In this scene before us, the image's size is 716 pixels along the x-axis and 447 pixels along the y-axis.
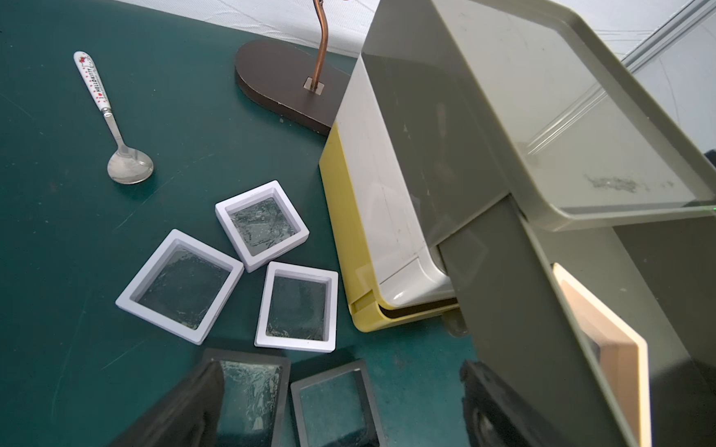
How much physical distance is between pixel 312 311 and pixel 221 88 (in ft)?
0.927

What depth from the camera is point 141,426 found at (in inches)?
2.54

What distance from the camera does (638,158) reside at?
0.179m

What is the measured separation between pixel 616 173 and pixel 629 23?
72.0 cm

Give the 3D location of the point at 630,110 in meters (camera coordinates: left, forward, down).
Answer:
(-0.201, 0.214, -0.078)

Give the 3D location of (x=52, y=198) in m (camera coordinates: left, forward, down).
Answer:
(0.261, 0.219, -0.020)

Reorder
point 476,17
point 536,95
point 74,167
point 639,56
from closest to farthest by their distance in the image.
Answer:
point 536,95 < point 476,17 < point 74,167 < point 639,56

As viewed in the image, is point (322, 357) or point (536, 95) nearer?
point (536, 95)

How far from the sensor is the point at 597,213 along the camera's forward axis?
0.426ft

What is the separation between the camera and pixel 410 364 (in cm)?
27.9

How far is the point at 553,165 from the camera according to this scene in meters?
0.137

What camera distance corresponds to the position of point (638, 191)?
0.514 feet

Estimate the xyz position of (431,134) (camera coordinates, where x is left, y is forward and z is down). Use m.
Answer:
(-0.043, 0.165, -0.049)

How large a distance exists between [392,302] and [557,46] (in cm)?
22.7

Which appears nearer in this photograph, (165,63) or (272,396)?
(272,396)

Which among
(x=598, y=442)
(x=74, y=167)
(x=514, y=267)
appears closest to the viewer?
(x=598, y=442)

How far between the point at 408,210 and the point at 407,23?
4.37 inches

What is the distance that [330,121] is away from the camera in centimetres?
35.9

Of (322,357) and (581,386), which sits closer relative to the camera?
(581,386)

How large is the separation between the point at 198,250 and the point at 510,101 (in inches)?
9.92

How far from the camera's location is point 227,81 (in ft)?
1.136

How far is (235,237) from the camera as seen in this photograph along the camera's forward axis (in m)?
0.250

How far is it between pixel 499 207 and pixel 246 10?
0.459 meters
